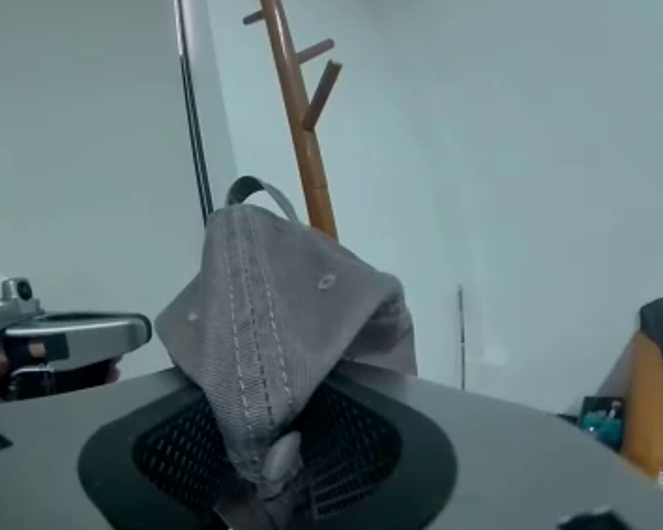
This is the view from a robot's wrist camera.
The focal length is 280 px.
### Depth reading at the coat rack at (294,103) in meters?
0.317

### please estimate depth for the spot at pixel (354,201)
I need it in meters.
0.938

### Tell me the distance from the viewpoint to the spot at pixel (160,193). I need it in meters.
0.739

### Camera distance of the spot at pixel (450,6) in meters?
0.909

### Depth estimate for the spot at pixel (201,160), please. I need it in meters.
0.797

